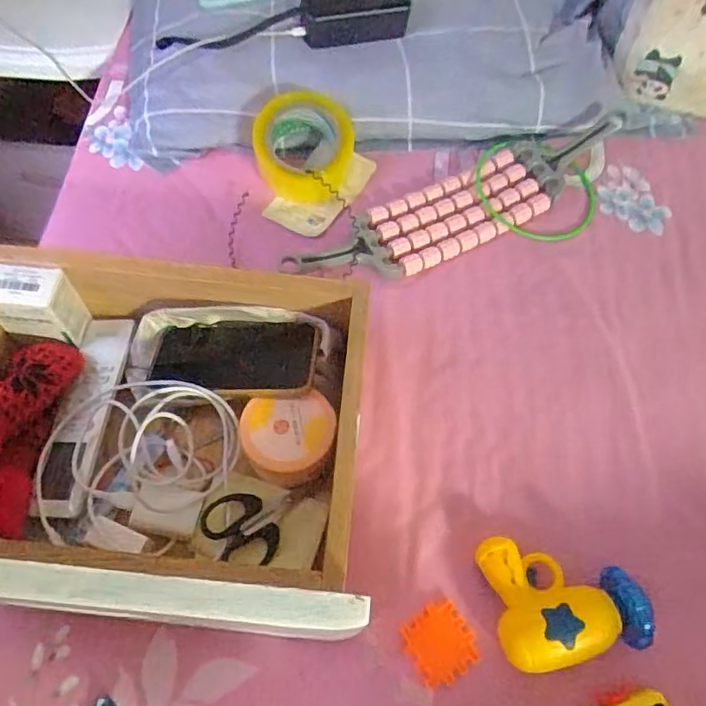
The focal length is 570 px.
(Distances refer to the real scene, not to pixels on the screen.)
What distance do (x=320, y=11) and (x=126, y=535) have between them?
60.0 centimetres

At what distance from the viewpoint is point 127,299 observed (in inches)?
19.77

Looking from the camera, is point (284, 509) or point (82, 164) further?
point (82, 164)

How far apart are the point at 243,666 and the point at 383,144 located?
577 mm

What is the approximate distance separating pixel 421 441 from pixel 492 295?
18.7 cm

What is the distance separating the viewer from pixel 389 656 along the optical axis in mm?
450

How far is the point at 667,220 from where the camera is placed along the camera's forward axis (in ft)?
1.894

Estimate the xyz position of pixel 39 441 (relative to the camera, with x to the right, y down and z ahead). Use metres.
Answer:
(-0.260, 0.073, 0.468)

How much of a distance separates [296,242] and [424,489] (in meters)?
0.305

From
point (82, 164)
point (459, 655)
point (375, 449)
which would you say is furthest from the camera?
point (82, 164)

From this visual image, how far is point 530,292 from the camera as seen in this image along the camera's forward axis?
0.618 m

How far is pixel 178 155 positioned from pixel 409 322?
0.338m

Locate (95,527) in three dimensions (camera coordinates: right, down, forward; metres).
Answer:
(-0.206, 0.140, 0.453)

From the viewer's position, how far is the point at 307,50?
68.7 centimetres

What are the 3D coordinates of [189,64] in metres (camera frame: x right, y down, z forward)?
(-0.206, -0.364, 0.713)

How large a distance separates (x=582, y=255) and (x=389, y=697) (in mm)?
466

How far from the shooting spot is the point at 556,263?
0.619 m

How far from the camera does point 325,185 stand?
2.009 ft

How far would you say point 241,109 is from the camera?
70.5 cm

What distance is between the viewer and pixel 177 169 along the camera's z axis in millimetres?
659

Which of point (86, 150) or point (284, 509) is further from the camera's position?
point (86, 150)

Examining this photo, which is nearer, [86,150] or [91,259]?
[91,259]

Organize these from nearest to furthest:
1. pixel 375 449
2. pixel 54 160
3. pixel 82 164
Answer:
pixel 375 449 → pixel 82 164 → pixel 54 160
